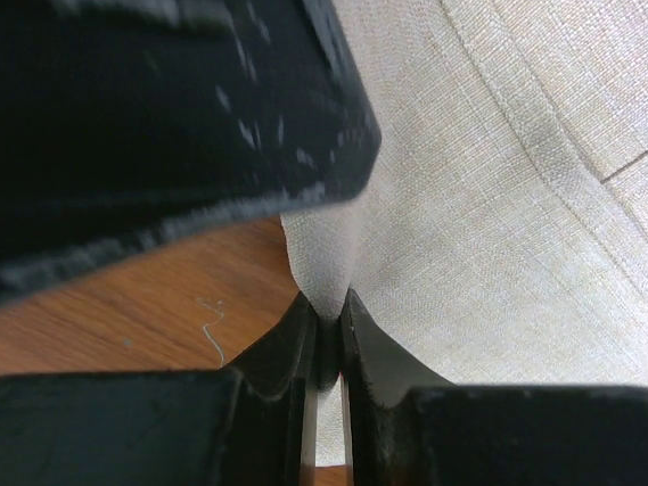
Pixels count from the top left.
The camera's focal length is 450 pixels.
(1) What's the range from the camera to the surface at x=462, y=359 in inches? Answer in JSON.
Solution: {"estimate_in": 6.6}
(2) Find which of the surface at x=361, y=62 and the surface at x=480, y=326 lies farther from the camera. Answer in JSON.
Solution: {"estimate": "surface at x=480, y=326"}
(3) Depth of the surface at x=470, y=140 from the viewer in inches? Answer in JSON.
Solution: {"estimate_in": 4.9}
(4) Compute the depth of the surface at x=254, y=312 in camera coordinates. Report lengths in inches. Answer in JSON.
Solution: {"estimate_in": 6.7}
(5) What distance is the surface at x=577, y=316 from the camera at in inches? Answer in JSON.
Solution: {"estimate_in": 6.0}
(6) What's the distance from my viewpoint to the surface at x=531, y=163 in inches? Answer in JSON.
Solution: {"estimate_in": 5.0}
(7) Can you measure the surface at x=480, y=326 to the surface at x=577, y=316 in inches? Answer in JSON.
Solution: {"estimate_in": 1.3}
